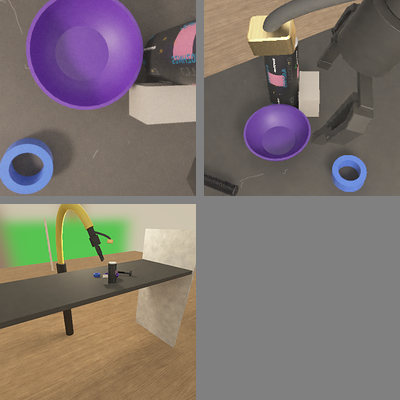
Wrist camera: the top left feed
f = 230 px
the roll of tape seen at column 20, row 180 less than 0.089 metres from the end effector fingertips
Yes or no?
no

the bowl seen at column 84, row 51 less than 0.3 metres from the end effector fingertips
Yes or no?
yes

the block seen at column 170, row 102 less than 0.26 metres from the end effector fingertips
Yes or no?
yes

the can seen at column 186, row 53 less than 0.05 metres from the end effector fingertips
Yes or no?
no

